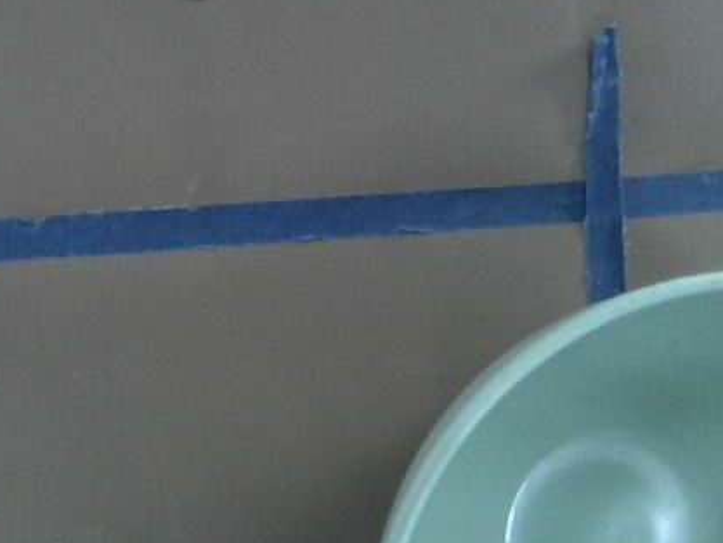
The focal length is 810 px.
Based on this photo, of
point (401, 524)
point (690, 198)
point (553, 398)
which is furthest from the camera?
point (690, 198)

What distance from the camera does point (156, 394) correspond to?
184 mm

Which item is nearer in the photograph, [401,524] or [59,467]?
[401,524]

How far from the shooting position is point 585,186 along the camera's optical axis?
193 millimetres

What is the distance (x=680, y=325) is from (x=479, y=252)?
48 mm

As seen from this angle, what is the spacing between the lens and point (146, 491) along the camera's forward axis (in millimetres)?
185

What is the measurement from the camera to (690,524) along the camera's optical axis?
0.628ft

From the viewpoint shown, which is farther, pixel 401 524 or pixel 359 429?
pixel 359 429

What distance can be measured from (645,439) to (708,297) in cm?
4.7

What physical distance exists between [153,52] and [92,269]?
51 mm

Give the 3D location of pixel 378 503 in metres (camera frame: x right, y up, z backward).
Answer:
(0.004, -0.055, -0.192)

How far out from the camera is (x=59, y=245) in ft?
0.589

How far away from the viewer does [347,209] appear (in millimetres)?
186

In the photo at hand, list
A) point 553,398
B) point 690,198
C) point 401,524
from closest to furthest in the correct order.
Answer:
point 401,524 < point 553,398 < point 690,198

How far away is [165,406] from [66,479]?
0.028 meters

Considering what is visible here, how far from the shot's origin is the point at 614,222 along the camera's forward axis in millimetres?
194

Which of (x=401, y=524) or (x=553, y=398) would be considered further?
(x=553, y=398)

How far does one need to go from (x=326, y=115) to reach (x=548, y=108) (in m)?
0.052

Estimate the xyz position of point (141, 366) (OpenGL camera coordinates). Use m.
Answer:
(-0.050, -0.022, -0.183)

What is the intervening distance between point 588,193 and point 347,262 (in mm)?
60

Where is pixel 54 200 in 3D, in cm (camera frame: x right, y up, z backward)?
(-6.9, 1.6, -17.9)

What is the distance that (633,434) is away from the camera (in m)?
0.188

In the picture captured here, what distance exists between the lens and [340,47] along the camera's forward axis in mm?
184
